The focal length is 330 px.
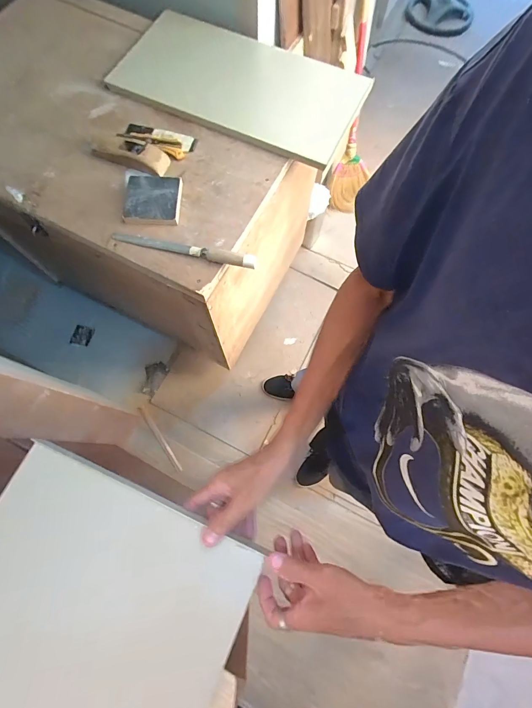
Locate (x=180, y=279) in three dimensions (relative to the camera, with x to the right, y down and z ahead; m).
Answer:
(-0.182, -0.159, 0.702)

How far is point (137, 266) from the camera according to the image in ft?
2.37

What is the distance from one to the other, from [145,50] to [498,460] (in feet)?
3.38

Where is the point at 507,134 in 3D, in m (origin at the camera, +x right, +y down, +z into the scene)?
(0.131, -0.119, 0.179)

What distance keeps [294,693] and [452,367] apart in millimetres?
1566

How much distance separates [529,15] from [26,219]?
93.2cm

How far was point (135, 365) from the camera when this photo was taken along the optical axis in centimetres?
157.9

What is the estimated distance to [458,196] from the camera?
0.21 metres

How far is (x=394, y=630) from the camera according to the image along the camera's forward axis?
11.76 inches

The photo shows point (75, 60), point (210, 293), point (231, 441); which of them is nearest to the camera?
point (210, 293)

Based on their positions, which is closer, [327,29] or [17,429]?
[17,429]

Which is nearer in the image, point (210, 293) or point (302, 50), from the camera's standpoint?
point (210, 293)

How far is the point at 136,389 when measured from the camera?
1.38m

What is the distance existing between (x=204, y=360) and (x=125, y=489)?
3.381ft

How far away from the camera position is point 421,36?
187.2cm

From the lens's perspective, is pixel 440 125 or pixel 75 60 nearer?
pixel 440 125

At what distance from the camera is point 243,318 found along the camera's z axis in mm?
1097

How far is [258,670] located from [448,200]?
5.351 ft

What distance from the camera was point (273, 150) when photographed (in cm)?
77.8

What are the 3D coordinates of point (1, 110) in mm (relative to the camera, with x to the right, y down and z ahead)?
(-623, -574, 777)

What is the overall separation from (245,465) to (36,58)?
104.9 centimetres

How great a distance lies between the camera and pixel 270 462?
14.96 inches

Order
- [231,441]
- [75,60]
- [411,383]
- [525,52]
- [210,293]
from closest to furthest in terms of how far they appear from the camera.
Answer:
[525,52] < [411,383] < [210,293] < [75,60] < [231,441]
